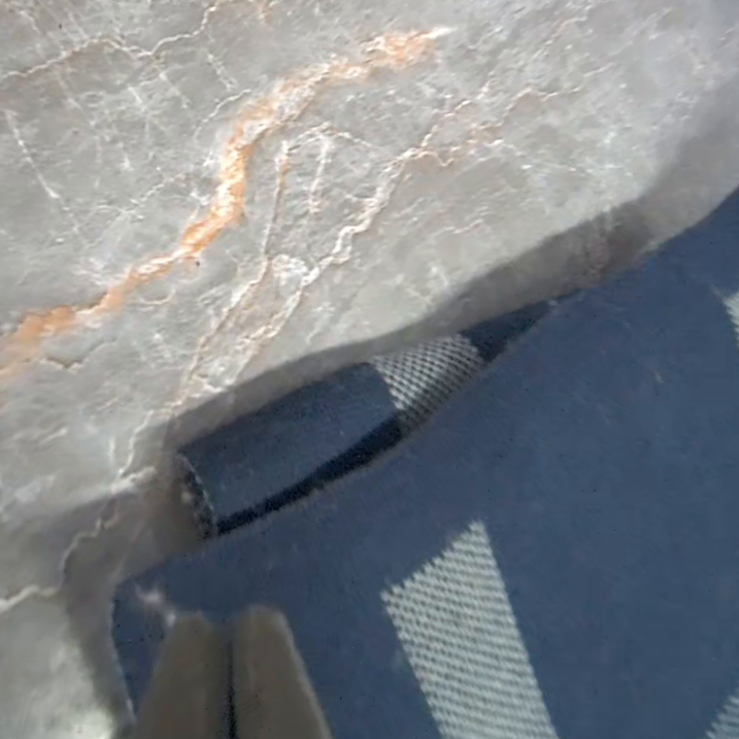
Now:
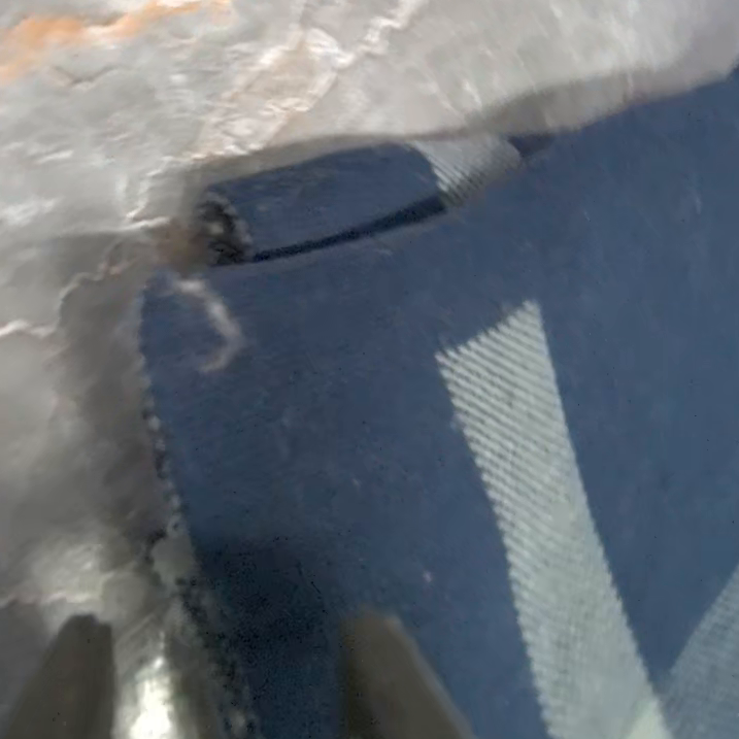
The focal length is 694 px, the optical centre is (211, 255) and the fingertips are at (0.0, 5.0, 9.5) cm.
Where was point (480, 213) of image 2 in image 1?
[427, 443]
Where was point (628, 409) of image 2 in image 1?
[585, 599]
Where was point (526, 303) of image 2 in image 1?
[471, 524]
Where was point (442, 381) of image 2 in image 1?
[388, 618]
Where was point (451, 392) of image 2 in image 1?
[397, 626]
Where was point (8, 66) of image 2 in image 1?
[11, 367]
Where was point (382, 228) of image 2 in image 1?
[332, 475]
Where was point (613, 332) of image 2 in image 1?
[567, 528]
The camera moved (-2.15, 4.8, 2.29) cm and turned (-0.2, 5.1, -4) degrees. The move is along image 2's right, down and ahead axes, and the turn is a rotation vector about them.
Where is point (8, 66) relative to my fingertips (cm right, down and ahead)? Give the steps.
Match in image 1: (11, 367)
Lens distortion: small
Corrected for the turn = (11, 367) rotated by (0.2, -5.1, 4) degrees = (-65, 351)
Shift in y = 351 - 66 = 285 px
Pixels from centre = 351 - 255 = 96 px
Depth = (focal length * move down - pixels from centre * move ahead) / shift = (694 * 4.8 - 96 * 2.29) / 285 = (3331.2 - 219.84) / 285 = 3111.36 / 285 = 10.9 cm
Right of the camera ~ -3.2 cm
Down from the camera ~ -2.8 cm
From the fingertips = (right, down, depth) - fingertips = (-3.2, -2.8, 10.9) - (0.0, 5.0, 9.5) = (-3.2, -7.8, 1.4) cm
Would the fingertips close on that exact spot? no
